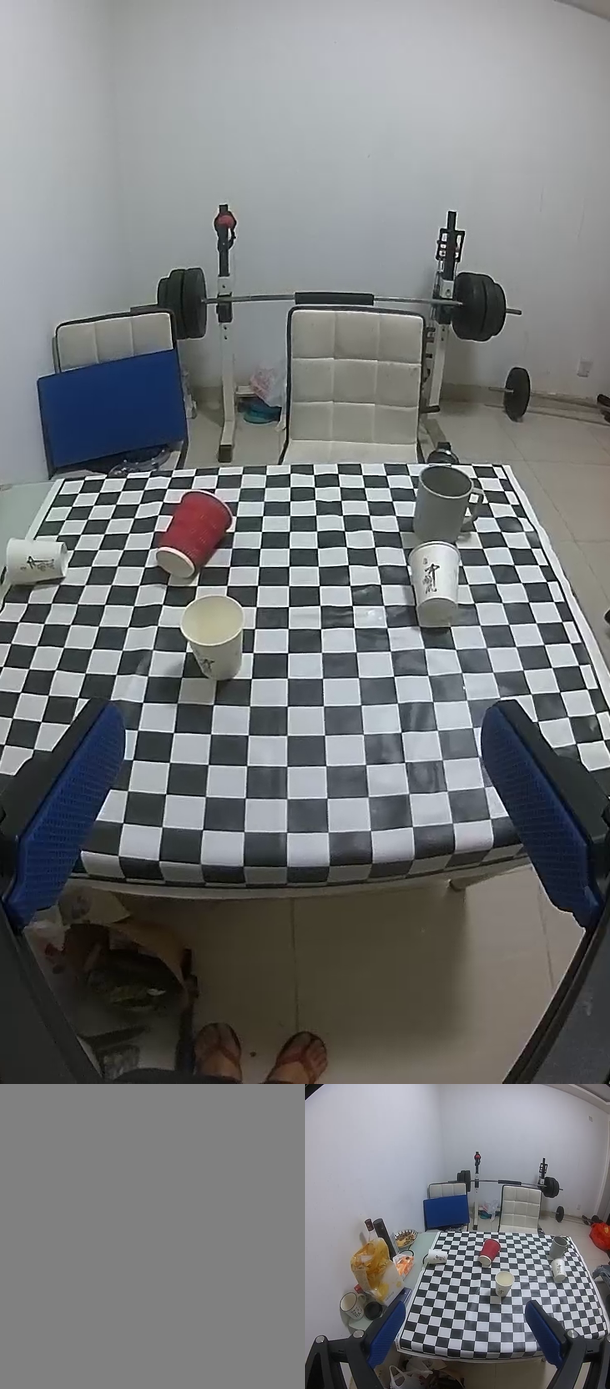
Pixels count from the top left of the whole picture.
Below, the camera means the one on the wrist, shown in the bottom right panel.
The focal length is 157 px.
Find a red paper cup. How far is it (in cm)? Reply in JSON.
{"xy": [489, 1249], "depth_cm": 72.3}
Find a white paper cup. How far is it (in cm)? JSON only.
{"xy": [437, 1257], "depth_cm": 72.5}
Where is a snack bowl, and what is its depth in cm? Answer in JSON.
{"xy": [406, 1238], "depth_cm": 91.7}
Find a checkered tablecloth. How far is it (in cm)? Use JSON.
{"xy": [463, 1313], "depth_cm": 55.9}
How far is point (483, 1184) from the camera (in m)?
2.285
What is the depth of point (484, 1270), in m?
0.717
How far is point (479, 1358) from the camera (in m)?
0.452
